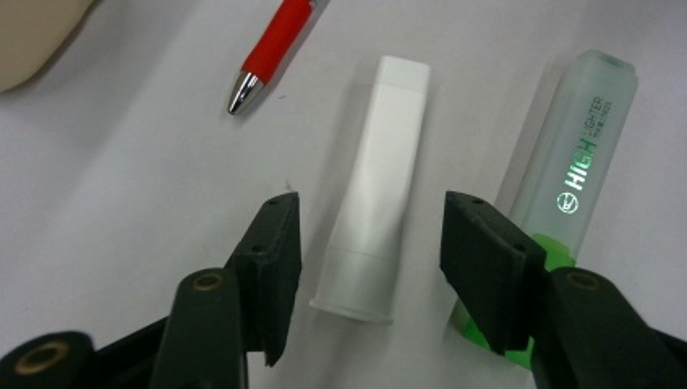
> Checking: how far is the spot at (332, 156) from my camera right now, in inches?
5.4 in.
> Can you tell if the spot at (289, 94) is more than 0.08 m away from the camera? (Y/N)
Y.
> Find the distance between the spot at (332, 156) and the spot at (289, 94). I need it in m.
0.032 m.
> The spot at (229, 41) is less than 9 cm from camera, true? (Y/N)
N.
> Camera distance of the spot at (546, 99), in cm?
14.5 cm.
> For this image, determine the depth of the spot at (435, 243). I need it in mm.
131 mm.
